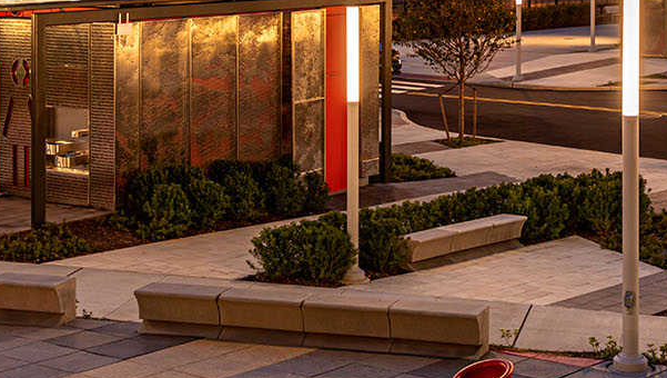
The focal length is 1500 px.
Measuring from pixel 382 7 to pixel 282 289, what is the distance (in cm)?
1229

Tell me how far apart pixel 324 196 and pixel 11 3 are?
588 centimetres

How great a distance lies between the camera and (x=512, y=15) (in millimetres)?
33072

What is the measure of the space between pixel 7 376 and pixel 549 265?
822 centimetres

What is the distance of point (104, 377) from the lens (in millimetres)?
14795

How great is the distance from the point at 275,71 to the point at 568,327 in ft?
35.7

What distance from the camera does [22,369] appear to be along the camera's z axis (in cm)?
1514

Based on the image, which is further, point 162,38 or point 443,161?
point 443,161

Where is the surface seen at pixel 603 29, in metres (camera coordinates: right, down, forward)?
(11.59, -6.84, 63.87)

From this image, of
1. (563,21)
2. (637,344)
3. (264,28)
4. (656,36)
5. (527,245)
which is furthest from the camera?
(563,21)

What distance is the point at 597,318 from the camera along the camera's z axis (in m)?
16.6

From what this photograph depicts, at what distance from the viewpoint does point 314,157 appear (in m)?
26.6

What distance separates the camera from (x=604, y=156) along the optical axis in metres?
30.6

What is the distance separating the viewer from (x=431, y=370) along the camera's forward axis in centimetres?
1492

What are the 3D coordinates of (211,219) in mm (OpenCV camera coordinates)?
(-1869, 465, 23061)

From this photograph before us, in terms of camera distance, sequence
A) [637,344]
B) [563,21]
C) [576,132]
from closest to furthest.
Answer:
[637,344]
[576,132]
[563,21]

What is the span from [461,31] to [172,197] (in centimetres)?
1066

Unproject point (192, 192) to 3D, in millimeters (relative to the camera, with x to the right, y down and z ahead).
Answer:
(-2176, 57, 23244)

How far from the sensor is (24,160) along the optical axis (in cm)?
2533

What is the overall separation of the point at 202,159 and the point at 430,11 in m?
8.96

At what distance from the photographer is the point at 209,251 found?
21319 millimetres

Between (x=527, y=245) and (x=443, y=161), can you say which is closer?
(x=527, y=245)
